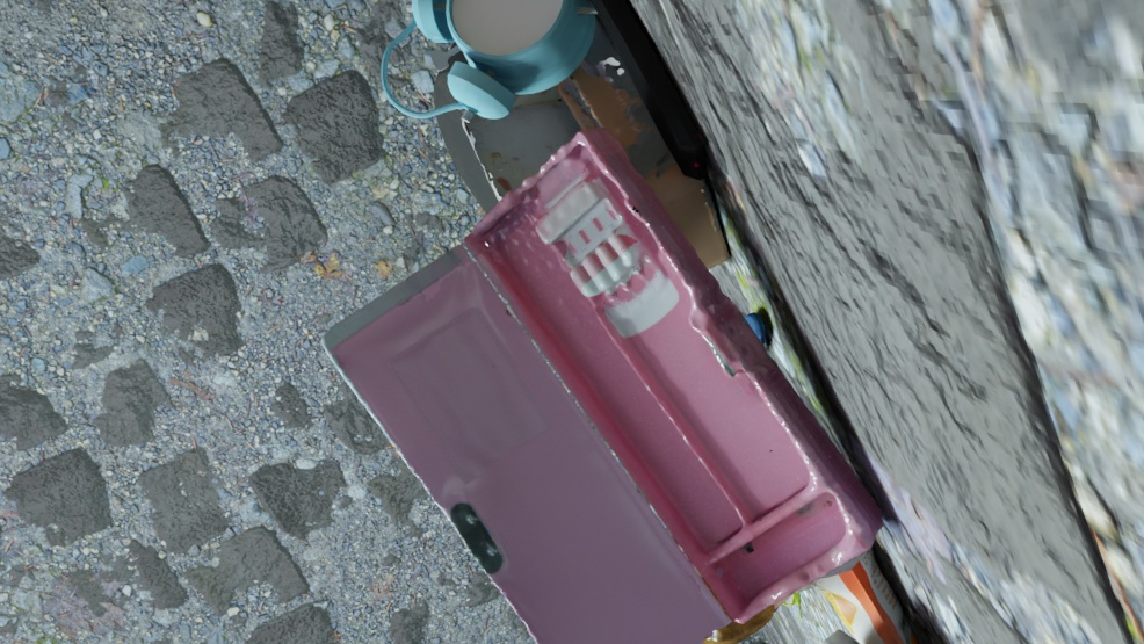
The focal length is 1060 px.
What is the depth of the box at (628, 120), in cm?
59.0
